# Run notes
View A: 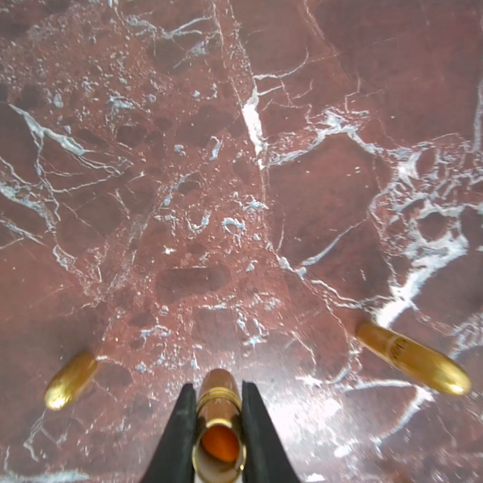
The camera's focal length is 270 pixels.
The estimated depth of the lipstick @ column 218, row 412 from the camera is 3.0 inches.
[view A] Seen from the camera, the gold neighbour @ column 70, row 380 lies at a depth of 6.2 inches.
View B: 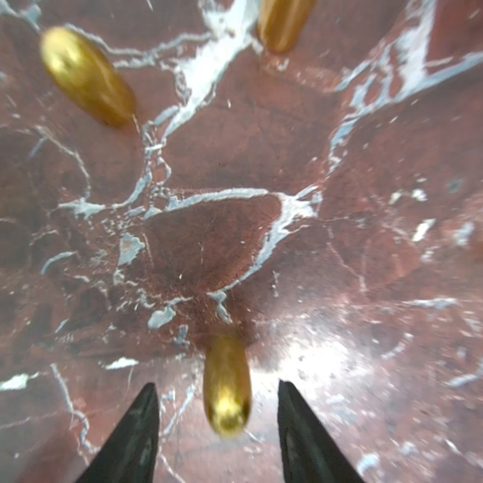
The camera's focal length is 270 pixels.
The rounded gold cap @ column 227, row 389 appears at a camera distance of 3.6 inches.
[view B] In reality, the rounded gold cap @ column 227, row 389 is 0.7 inches wide.
